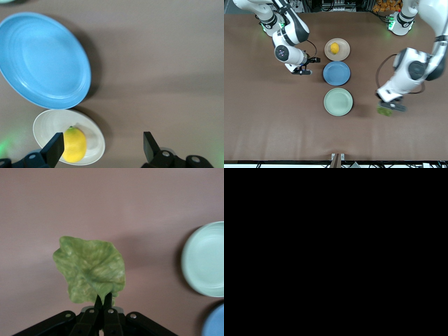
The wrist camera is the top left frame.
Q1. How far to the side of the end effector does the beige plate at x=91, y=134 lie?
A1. Left by 4.2 cm.

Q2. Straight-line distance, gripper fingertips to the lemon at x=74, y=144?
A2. About 19.2 cm.

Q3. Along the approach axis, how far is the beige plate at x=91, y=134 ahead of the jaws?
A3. About 17.6 cm.

